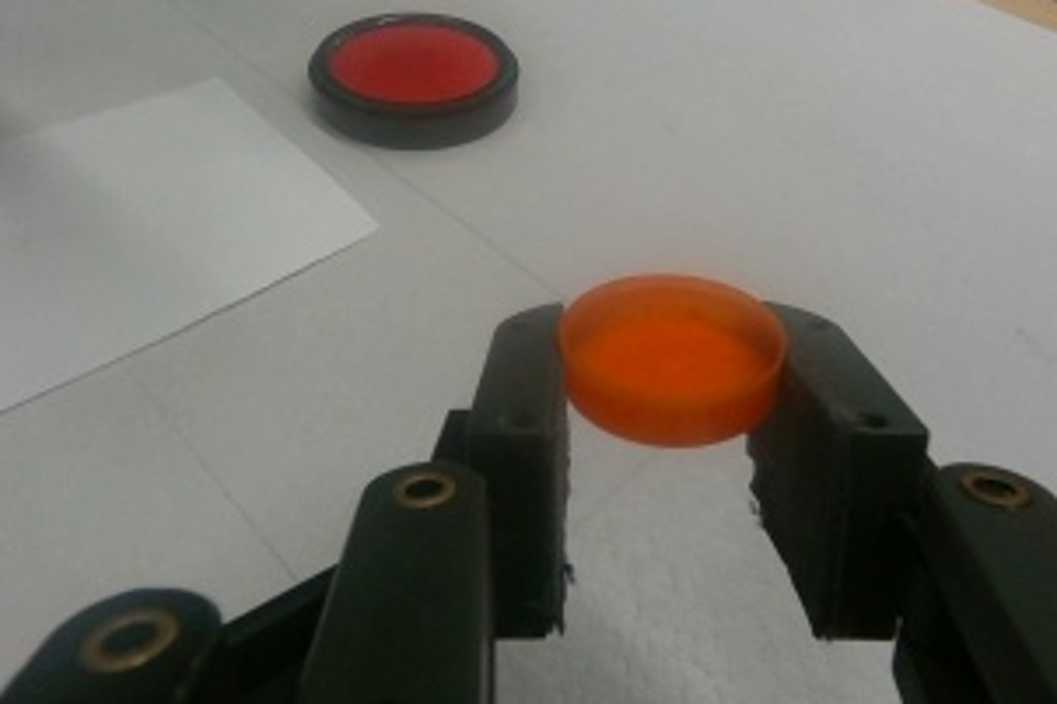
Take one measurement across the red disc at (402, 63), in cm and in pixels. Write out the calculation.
Actual size ≈ 5.4 cm
Opposite edges: (330, 63), (495, 63)
Size in pixels = 495 - 330 = 165 px
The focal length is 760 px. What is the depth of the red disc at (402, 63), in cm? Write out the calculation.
Depth = focal length × actual size / size in pixels = 760 × 5.4 / 165 = 24.9 cm
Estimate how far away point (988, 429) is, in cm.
18.4
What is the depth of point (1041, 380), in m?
0.197
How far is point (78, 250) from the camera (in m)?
0.198
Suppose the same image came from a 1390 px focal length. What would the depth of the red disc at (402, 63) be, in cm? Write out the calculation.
Depth = focal length × actual size / size in pixels = 1390 × 5.4 / 165 = 45.5 cm
